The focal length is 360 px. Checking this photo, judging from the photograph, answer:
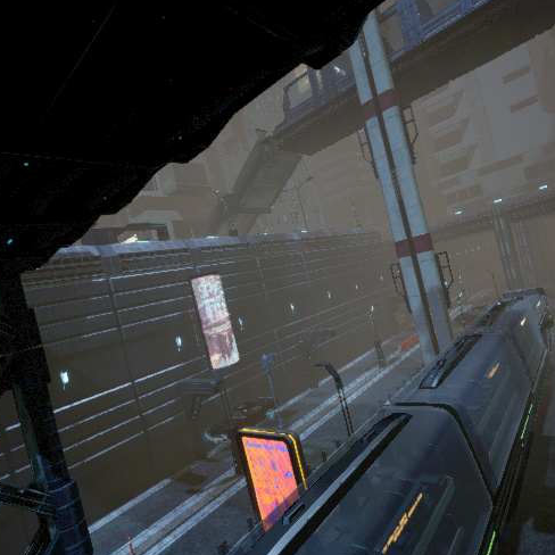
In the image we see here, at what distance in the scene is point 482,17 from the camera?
19602 mm

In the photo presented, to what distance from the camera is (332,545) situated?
7.29 meters

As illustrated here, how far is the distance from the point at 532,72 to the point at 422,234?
239 ft

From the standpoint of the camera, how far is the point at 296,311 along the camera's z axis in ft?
106

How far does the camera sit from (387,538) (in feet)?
19.5

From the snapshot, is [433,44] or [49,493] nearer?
[49,493]

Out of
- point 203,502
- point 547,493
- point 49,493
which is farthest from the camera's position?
point 203,502

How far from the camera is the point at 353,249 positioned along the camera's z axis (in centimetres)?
4152

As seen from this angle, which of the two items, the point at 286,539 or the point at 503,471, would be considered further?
the point at 503,471

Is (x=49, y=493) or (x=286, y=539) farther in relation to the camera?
(x=49, y=493)

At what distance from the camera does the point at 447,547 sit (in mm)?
8652

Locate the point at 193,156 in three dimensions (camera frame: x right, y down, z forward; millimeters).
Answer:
(-638, -930, 2865)

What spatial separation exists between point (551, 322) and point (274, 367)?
66.0ft

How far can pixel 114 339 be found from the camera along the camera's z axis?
67.0 ft

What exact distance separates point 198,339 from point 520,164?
254ft

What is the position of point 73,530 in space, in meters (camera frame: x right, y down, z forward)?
(-3.33, 4.15, 5.99)

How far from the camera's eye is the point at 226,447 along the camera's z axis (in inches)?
911

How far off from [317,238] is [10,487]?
112 feet

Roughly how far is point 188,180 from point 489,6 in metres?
36.8

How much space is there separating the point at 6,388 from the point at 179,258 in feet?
61.5

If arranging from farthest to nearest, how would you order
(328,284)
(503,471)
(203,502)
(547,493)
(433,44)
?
(328,284)
(433,44)
(203,502)
(547,493)
(503,471)

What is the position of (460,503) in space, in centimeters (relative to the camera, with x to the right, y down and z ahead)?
(498, 615, 952)

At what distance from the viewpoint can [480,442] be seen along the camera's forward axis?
1207cm
